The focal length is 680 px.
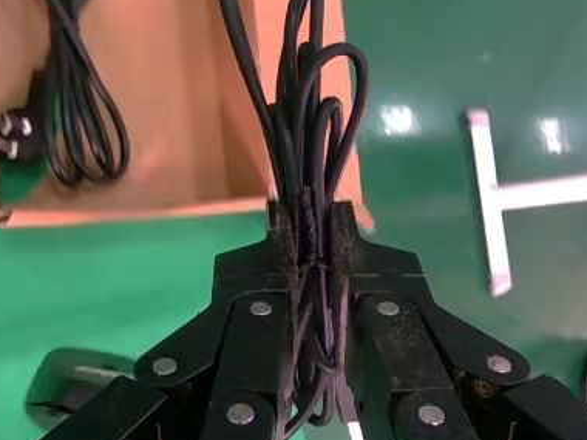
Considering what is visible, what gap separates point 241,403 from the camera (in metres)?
0.090

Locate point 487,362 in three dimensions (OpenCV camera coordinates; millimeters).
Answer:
(29, 21, 103)

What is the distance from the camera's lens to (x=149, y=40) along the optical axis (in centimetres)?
46.7

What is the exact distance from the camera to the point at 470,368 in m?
0.102

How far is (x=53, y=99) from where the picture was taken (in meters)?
0.404

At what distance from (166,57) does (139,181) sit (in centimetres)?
9.3

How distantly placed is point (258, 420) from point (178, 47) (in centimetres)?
42.9

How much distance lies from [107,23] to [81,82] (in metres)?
0.059

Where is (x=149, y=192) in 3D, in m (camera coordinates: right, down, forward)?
(-0.099, -0.019, 0.457)

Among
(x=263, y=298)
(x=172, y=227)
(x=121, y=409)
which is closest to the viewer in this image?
(x=121, y=409)

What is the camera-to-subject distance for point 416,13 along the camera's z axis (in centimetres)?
74.5

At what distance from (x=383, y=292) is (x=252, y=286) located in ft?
0.077

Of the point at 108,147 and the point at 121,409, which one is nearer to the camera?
the point at 121,409

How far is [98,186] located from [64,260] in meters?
0.053

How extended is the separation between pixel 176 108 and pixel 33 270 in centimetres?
15.1

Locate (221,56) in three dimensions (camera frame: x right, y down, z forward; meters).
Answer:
(-0.053, -0.120, 0.492)

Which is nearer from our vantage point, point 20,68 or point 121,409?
point 121,409

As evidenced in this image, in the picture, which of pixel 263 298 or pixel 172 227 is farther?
pixel 172 227

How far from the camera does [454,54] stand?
0.784m

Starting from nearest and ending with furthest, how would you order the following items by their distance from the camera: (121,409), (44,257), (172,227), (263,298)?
(121,409), (263,298), (44,257), (172,227)

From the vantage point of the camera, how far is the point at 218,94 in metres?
0.496

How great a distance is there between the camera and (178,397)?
9.8 cm

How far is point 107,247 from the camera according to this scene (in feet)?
1.435
